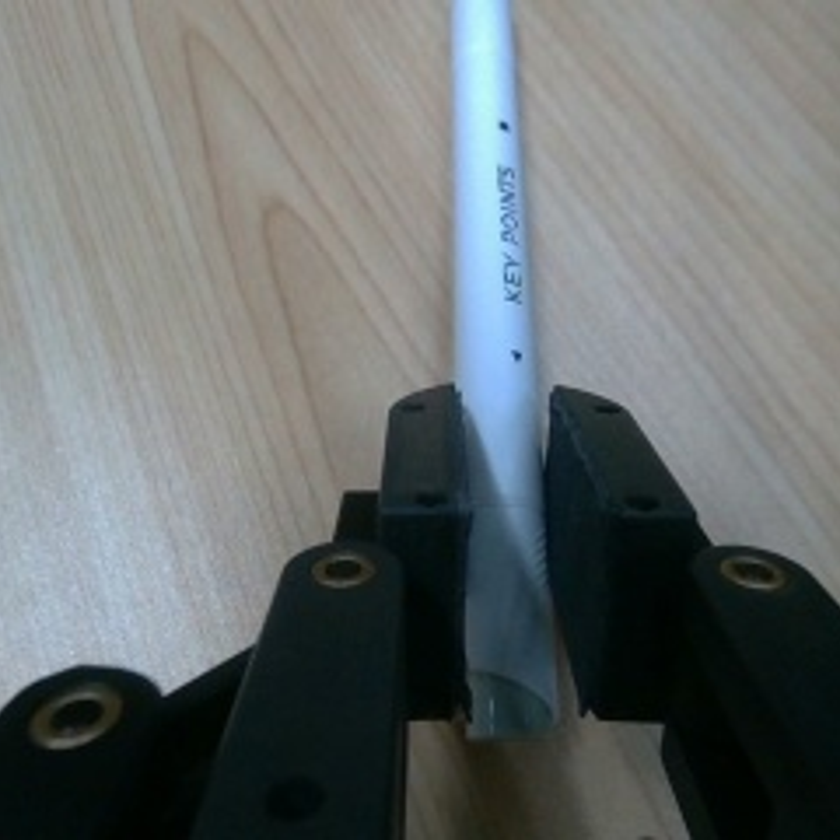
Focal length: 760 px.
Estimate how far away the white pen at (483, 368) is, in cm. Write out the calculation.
True size ≈ 1.0 cm
Endpoints: (456, 370), (533, 366)
Apparent size = √((533 − 456)² + (370 − 366)²) = 77 px
Depth = focal length × true size ÷ apparent size = 760 × 1.0 ÷ 77 = 9.9 cm
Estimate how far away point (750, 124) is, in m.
0.155
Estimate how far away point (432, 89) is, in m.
0.155
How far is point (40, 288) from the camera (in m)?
0.130
